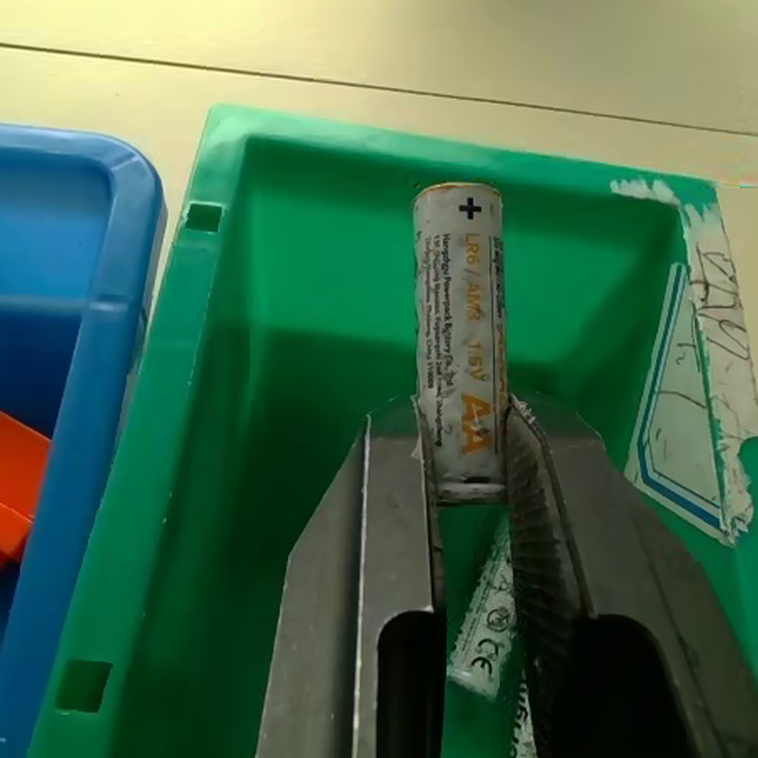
| object width the silver battery (cm) | 1.3 |
| the silver battery longest dimension (cm) | 4.8 |
| the silver battery observed depth (cm) | 9.4 |
